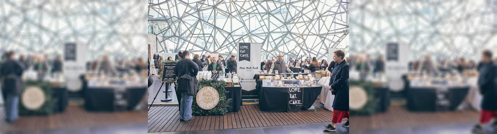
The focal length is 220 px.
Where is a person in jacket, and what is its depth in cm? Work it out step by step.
Position in the image: (340, 91)
Edges: (334, 130), (340, 50)
Size in the image = sqrt((340 - 334)^2 + (130 - 50)^2) = 80 px
True size: about 155.7 cm
Distance from the camera = focal length * true size / size in the image = 220 * 155.7 / 80 = 428.2 cm
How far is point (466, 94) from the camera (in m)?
1.685
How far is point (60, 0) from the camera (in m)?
1.806
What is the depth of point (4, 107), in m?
1.813
